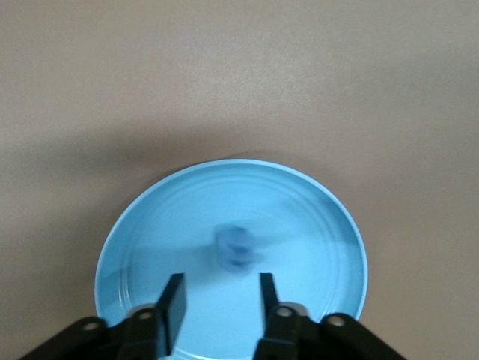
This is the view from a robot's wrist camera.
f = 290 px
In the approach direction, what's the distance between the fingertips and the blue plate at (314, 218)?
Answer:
For the fingertips to be even with the blue plate at (314, 218), the arm must advance 56 millimetres.
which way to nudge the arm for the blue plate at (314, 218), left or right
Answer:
Horizontally, the blue plate at (314, 218) is offset from the gripper to the right.
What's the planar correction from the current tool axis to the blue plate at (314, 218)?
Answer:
To center the blue plate at (314, 218) on the tool axis, the gripper moves 66 millimetres to the right and 25 millimetres up.
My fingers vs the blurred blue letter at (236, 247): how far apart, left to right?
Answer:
Seen from the wrist camera, the blurred blue letter at (236, 247) is offset from the fingertips by 7 millimetres to the right.
